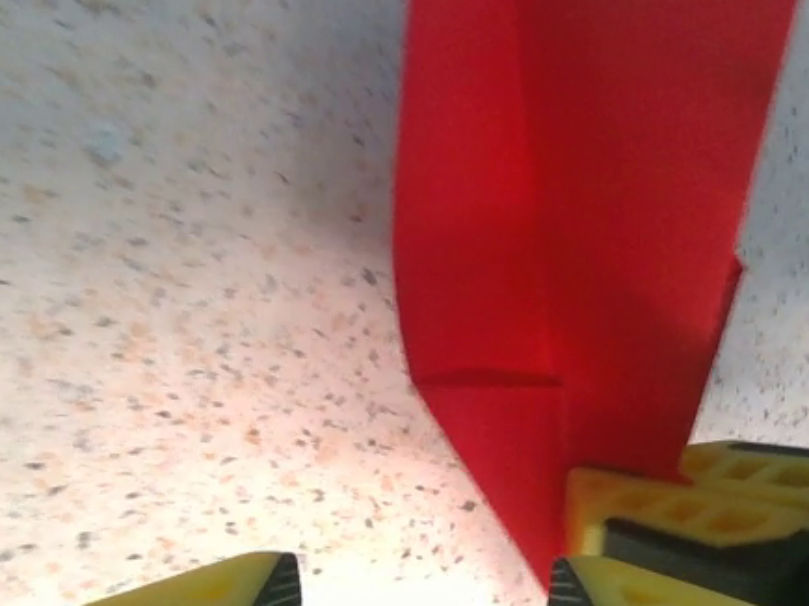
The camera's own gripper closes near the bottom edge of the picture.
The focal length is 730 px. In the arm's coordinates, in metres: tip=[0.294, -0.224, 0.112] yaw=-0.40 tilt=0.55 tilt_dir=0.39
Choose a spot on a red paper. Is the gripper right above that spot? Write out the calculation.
Red paper: at (586, 101)
Spot straight below the gripper: (266, 418)
Gap right in the picture: about 0.056 m
Gap up in the picture: about 0.075 m
Picture right, in the arm's axes = (cos(yaw), sin(yaw)) = (cos(-0.40), sin(-0.40)) = (0.921, -0.389)
Picture up, in the arm's axes = (-sin(yaw), cos(yaw)) = (0.389, 0.921)
Move = gap right * picture right + gap up * picture up = 0.056 * (0.921, -0.389) + 0.075 * (0.389, 0.921) = (0.081, 0.047) m
New position = tip + move = (0.294, -0.224) + (0.081, 0.047) = (0.375, -0.177) m
Distance to move = sqrt(0.081^2 + 0.047^2) = 0.094 m
Lined up (within 0.02 m)? 0.094 >= 0.02, so no
